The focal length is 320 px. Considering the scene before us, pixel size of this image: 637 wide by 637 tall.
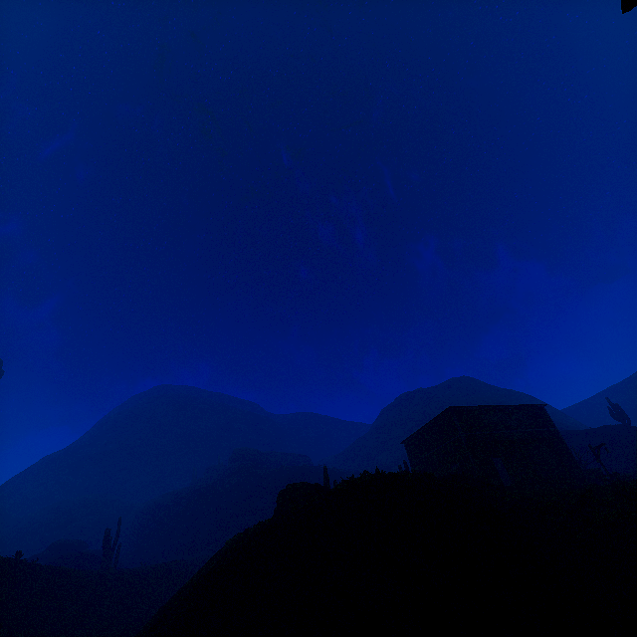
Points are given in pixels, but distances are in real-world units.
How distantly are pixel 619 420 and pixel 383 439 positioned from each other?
38334 millimetres

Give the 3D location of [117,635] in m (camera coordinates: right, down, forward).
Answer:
(-13.74, 21.73, 21.83)

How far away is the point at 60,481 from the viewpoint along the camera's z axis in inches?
2852

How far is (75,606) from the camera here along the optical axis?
22891mm

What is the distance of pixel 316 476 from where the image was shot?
5031 centimetres

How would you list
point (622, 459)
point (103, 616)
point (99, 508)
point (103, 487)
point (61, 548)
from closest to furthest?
point (103, 616)
point (622, 459)
point (61, 548)
point (99, 508)
point (103, 487)

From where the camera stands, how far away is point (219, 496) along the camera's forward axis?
1916 inches

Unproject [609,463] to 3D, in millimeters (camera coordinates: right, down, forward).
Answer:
(32563, 16198, 35625)

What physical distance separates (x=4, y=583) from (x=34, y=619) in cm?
355

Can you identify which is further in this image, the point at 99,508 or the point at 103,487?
the point at 103,487

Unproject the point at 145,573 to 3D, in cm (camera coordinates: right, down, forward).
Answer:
(-1648, 2436, 3039)

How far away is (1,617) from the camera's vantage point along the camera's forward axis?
19.6 m

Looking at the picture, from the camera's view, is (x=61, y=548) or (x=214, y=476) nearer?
(x=61, y=548)

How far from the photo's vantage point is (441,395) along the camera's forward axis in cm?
7075

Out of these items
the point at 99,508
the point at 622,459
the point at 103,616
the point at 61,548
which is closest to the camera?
the point at 103,616

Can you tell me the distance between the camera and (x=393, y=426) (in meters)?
68.6

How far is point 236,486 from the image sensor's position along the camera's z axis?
1966 inches

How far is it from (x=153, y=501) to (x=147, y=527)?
260 inches

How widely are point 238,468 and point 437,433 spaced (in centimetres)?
4083

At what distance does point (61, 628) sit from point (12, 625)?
8.88 ft

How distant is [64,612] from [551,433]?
128ft

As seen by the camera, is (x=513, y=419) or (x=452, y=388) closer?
(x=513, y=419)

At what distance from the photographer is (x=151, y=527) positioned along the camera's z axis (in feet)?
158
